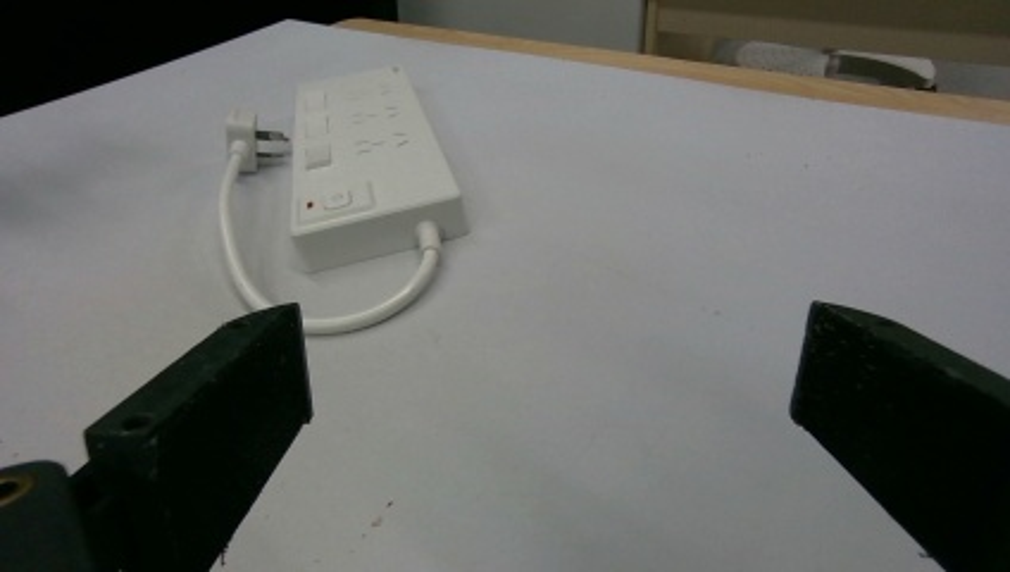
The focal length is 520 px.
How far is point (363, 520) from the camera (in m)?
0.163
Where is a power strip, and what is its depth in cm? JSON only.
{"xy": [372, 184], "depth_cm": 27.3}
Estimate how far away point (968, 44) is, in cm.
110.4
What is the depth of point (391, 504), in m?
0.167
